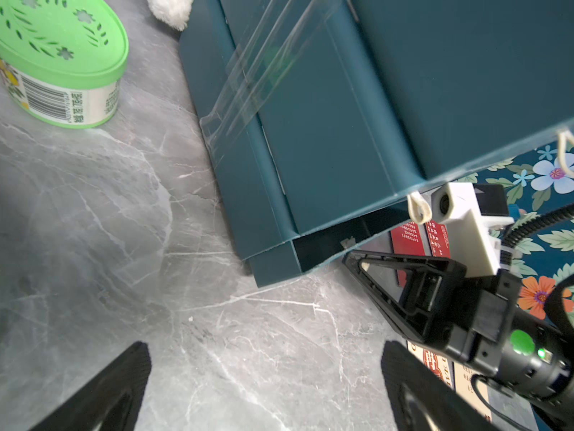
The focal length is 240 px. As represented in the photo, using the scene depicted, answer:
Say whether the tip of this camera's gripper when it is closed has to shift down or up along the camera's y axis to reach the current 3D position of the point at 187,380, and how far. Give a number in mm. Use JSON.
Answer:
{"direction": "down", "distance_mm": 53}

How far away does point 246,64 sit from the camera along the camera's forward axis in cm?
15.9

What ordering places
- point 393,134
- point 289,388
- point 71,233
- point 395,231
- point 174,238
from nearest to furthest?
point 393,134, point 71,233, point 174,238, point 289,388, point 395,231

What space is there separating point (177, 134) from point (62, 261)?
0.409 ft

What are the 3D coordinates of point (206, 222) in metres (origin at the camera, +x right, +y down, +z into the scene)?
(-0.069, 0.006, 0.200)

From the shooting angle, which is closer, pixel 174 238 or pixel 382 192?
pixel 382 192

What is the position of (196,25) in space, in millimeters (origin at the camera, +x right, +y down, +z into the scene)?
(-77, -149, 196)

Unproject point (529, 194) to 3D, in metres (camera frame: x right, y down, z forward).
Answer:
(0.604, -0.048, 0.645)

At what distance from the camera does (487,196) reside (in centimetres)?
21.5

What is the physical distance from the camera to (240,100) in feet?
0.557

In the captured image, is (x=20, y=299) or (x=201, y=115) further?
(x=201, y=115)

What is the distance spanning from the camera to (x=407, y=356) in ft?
0.286

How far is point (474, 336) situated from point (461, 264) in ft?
0.163

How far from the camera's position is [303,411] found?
20.0cm

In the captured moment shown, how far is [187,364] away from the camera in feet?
0.521

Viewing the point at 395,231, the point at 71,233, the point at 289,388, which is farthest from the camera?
the point at 395,231

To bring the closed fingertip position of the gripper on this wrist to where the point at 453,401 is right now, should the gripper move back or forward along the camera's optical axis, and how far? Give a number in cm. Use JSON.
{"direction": "back", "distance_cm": 2.4}

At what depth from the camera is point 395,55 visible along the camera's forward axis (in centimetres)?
10.0

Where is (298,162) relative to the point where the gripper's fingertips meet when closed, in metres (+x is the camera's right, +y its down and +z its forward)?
(0.013, -0.079, 0.044)

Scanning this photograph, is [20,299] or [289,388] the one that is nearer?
[20,299]

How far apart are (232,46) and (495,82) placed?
0.157m

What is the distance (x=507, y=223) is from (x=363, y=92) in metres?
0.192

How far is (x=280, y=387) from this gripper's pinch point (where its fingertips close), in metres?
0.128

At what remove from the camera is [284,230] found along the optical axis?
154 mm

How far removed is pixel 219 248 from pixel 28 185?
0.416 ft

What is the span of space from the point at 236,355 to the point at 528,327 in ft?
0.689

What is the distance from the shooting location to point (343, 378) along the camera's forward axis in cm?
23.7
